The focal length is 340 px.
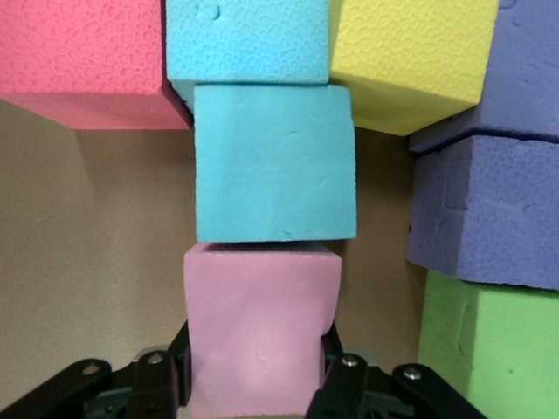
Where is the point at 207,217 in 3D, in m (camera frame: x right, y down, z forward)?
(-0.027, 0.002, 0.124)

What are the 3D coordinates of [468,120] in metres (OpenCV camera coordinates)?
(0.074, -0.037, 0.134)

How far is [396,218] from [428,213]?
2.5 centimetres

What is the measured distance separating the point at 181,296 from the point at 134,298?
25mm

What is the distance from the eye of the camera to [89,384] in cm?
10.0

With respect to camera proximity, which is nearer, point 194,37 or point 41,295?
point 194,37

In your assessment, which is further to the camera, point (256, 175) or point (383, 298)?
point (383, 298)

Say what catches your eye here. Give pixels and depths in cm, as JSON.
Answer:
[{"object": "blue block", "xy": [275, 162], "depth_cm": 12.5}, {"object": "pink block", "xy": [259, 327], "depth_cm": 12.8}, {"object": "green block", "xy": [488, 348], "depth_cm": 13.6}]

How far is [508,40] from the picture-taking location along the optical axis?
0.430 feet

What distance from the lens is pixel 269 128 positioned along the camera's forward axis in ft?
0.407

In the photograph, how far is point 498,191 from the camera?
13.3 centimetres

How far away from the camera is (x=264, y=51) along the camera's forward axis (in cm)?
12.1

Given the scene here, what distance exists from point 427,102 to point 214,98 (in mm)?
84

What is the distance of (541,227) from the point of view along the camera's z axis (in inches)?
5.26

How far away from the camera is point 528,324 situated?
136mm

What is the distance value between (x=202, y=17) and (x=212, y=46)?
0.011m

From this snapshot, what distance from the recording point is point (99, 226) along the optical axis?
0.583 feet
